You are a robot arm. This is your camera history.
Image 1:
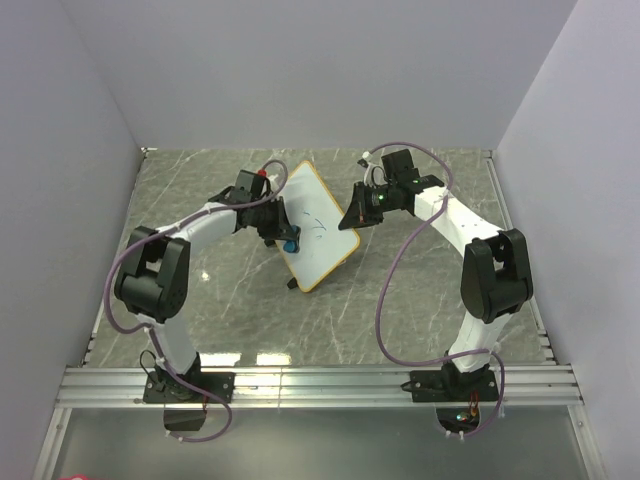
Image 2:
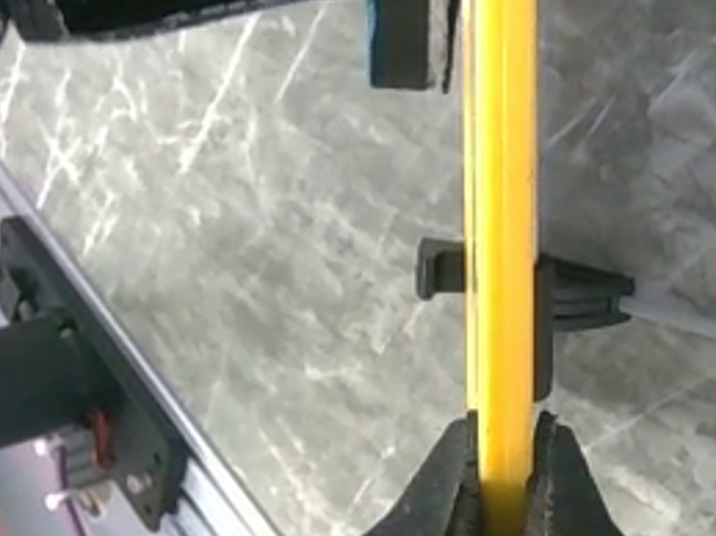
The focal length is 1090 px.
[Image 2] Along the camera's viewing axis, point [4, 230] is 0.663 m out.
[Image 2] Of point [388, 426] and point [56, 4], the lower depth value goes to point [56, 4].
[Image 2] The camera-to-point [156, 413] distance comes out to 0.569 m.
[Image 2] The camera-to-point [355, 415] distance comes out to 0.433 m.
